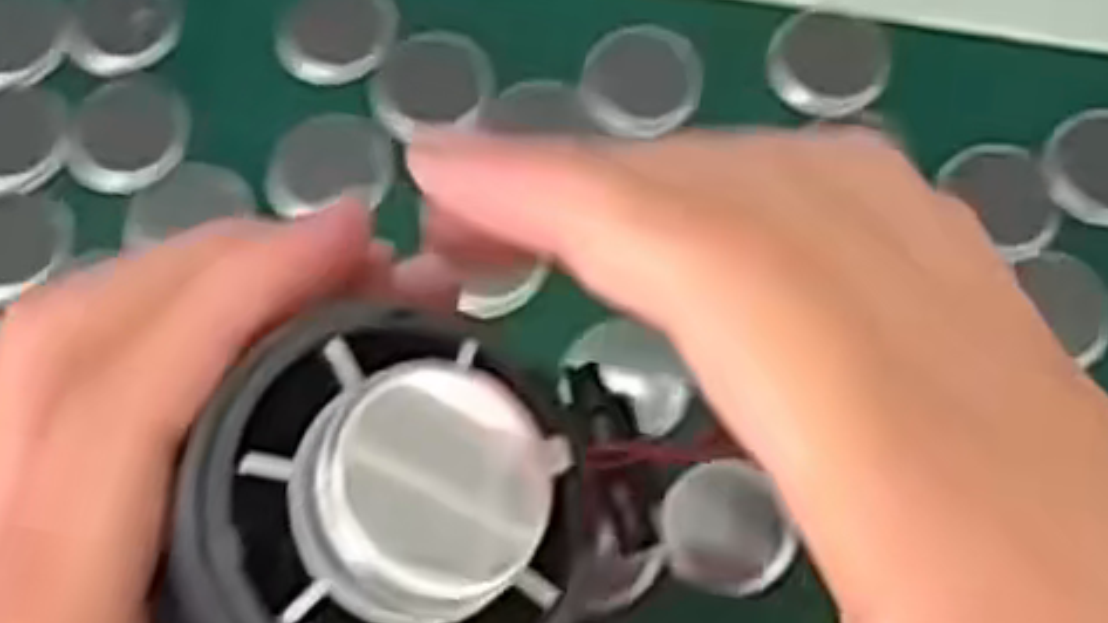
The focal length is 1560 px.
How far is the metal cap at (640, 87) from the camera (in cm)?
41.8
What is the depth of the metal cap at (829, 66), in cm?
42.0
